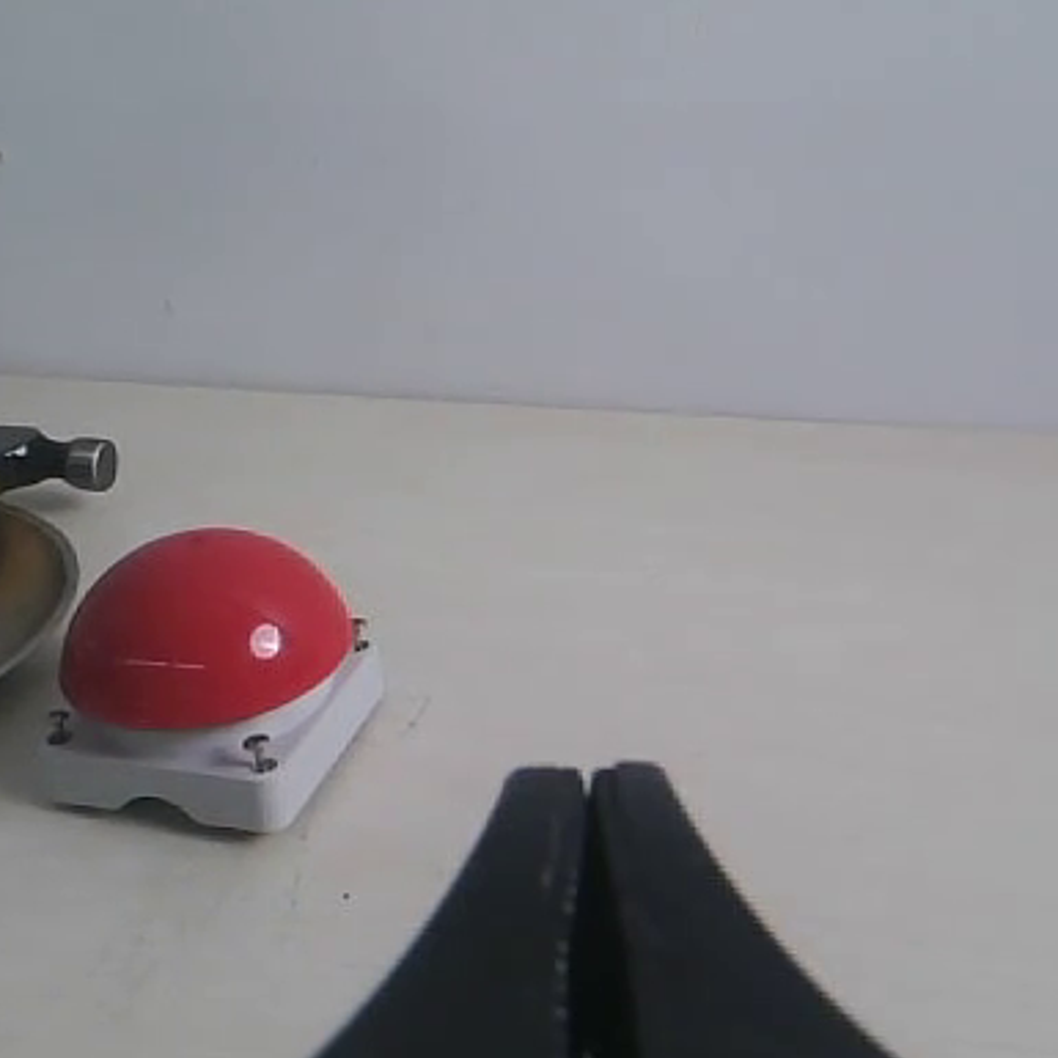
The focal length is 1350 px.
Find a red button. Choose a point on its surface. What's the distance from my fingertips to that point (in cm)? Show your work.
Where the fingertips would meet: at (590, 868), depth: about 12.0 cm
Red button: at (212, 625), depth: about 42.5 cm
Ahead = object depth - fingertip depth = 42.5 - 12.0 = 30.5 cm
Right of the fingertips: about -11.4 cm
Down from the fingertips: about 0.9 cm
Straight-line distance = sqrt(ahead^2 + right^2 + down^2) = sqrt(30.5^2 + (-11.4)^2 + 0.9^2) = 32.6 cm
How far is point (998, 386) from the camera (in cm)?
67.9
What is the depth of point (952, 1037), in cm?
35.2
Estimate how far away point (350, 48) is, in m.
0.664
